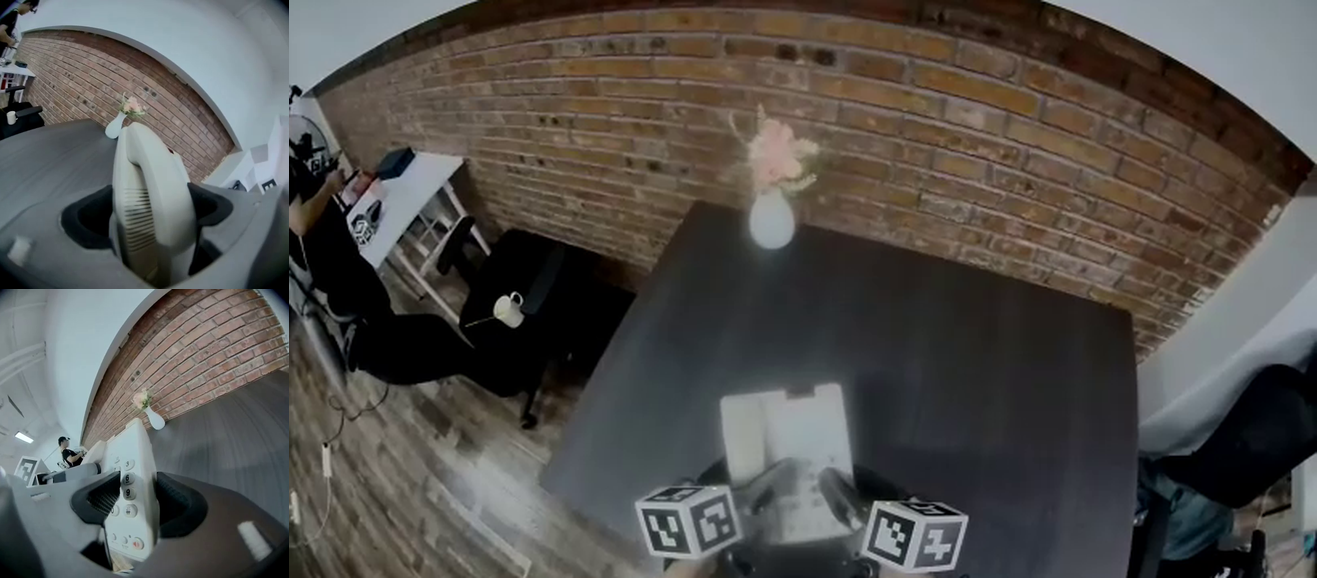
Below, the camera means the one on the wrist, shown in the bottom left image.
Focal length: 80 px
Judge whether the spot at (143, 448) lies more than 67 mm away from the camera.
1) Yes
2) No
1
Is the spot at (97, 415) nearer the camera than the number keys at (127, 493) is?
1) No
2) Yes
1
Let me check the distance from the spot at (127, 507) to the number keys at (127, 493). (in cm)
1.7 cm
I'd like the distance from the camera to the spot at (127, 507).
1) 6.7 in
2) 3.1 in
2
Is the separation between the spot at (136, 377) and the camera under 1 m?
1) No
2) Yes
2
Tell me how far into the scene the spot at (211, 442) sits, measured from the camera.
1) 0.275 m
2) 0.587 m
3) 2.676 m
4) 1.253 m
1
